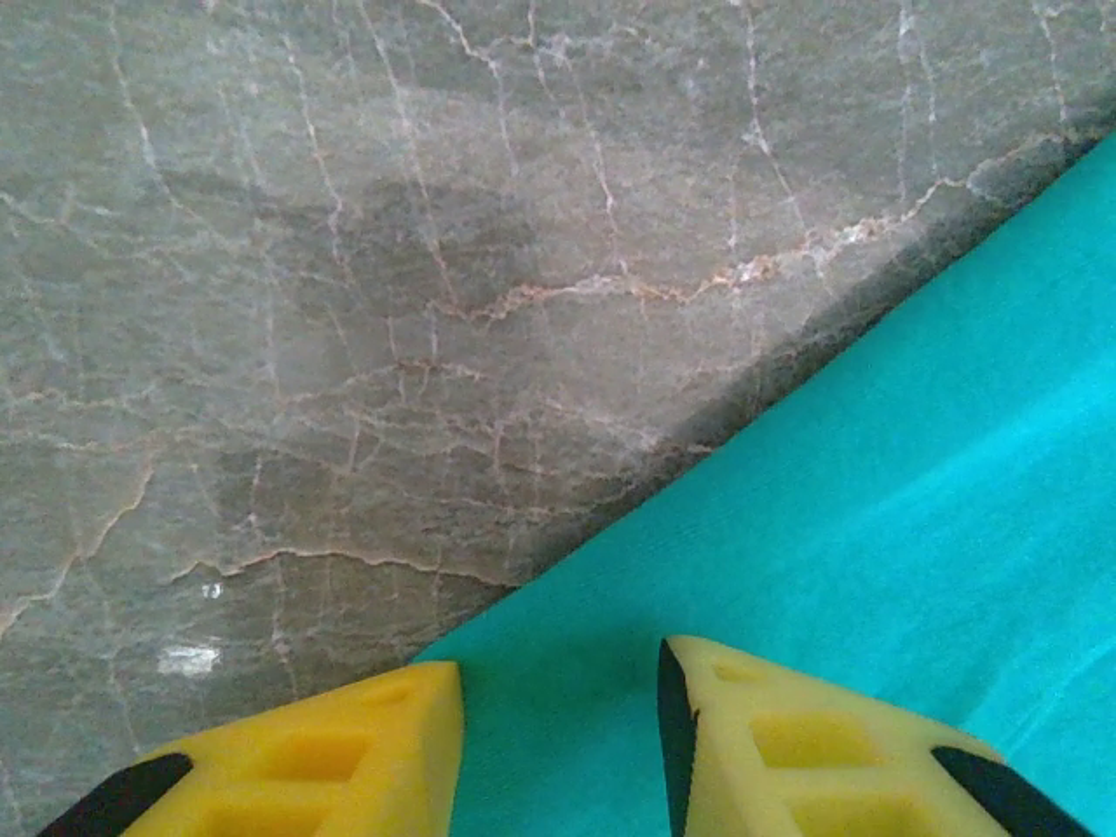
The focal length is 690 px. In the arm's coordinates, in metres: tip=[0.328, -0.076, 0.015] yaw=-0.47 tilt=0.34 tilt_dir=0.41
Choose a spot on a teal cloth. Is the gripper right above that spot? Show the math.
Teal cloth: pixel (900, 539)
Spot straight below the gripper: (556, 669)
Offset right in the image ≈ 0.052 m
Offset up in the image ≈ 0.015 m
Image right, in the arm's axes = (cos(yaw), sin(yaw)) = (cos(-0.47), sin(-0.47)) = (0.892, -0.453)
Image up, in the arm's axes = (-sin(yaw), cos(yaw)) = (0.453, 0.892)
Move = offset right × image right + offset up × image up = 0.052 × (0.892, -0.453) + 0.015 × (0.453, 0.892) = (0.053, -0.010) m
Goal = tip + move = (0.328, -0.076) + (0.053, -0.010) = (0.381, -0.086) m
Length of the move = √(0.053² + (-0.010)²) = 0.054 m
Lined up (within 0.02 m)? 0.054 ≥ 0.02, so no
